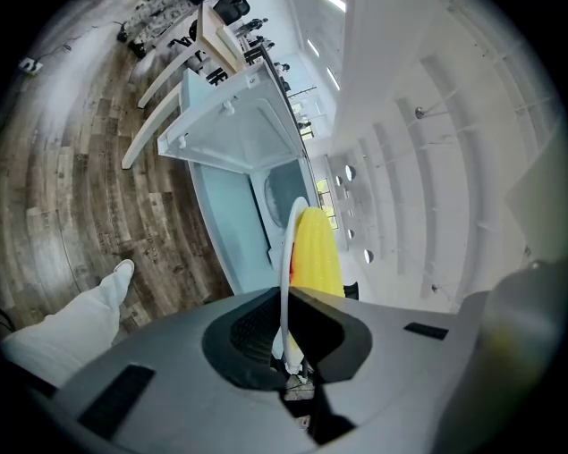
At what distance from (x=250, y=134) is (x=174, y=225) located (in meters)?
0.97

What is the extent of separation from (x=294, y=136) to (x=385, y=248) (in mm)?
6394

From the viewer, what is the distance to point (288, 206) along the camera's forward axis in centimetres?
60.3

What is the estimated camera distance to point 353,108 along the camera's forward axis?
2.64 metres

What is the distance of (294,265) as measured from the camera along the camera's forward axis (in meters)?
0.11

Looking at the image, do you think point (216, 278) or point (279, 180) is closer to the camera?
point (279, 180)

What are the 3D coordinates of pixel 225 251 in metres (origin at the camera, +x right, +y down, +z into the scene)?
(-0.159, 0.068, 0.351)

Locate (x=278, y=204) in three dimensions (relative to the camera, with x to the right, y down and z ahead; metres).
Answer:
(-0.025, -0.107, 0.627)

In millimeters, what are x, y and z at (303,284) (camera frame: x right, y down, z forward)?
(16, 48, 108)

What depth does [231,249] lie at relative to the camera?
0.37 meters

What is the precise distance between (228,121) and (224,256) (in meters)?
0.32

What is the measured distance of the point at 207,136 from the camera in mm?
206

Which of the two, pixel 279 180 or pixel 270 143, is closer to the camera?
pixel 270 143

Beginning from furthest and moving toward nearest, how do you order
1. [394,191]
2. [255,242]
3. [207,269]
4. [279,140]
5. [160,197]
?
1. [394,191]
2. [207,269]
3. [160,197]
4. [255,242]
5. [279,140]

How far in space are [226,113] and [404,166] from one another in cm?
467.9

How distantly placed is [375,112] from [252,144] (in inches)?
187.08

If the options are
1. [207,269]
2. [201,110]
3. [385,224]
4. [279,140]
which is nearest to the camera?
[201,110]

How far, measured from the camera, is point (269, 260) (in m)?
0.57

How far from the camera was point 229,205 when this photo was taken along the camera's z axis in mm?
398

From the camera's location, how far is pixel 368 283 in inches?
198.55

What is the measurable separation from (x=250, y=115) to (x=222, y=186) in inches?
9.34

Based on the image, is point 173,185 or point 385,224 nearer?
point 173,185

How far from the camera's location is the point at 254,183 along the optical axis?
0.52 meters
